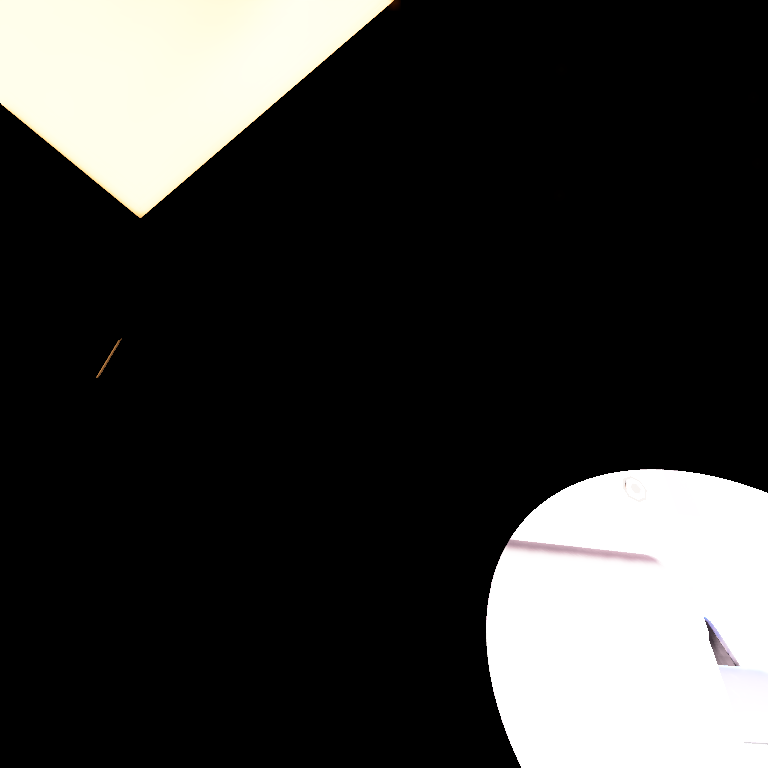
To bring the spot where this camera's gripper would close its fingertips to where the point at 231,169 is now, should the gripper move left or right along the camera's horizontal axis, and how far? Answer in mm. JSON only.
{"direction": "left", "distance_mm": 50}

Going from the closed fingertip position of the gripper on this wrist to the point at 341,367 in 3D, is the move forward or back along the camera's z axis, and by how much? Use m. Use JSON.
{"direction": "back", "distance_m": 0.096}

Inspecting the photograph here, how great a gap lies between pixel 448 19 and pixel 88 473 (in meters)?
0.091

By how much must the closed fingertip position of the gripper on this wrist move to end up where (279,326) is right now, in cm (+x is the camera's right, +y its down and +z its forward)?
(-1.9, 2.5, -8.6)

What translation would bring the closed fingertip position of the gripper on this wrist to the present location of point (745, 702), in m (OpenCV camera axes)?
(0.515, 0.492, 0.420)

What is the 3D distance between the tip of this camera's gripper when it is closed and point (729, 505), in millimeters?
422

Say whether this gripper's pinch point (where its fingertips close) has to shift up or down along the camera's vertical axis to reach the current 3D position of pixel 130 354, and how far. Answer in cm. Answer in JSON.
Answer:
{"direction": "down", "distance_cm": 2.6}

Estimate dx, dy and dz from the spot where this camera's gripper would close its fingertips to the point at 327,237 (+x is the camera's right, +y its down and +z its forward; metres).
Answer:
(-0.015, 0.013, -0.081)

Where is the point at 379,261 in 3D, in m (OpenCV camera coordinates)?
(0.000, -0.012, 0.037)

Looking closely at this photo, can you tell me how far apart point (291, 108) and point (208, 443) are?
0.103 meters

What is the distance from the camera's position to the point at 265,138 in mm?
100

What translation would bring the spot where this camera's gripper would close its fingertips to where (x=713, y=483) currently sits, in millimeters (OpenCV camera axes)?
(270, 115, 191)

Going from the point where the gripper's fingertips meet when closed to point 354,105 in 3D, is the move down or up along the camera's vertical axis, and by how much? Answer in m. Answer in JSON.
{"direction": "up", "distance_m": 0.020}

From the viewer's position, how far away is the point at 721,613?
505.6 cm

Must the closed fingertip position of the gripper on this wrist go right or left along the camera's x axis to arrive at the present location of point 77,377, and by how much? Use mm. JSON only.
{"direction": "left", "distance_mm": 72}

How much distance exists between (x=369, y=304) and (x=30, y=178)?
0.149 m

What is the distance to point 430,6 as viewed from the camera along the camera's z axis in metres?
0.076

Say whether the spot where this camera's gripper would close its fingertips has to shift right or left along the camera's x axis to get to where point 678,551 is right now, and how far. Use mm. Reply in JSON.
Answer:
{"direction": "right", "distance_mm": 42}

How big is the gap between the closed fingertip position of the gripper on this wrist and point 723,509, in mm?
433

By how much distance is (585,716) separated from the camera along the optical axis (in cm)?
4.9
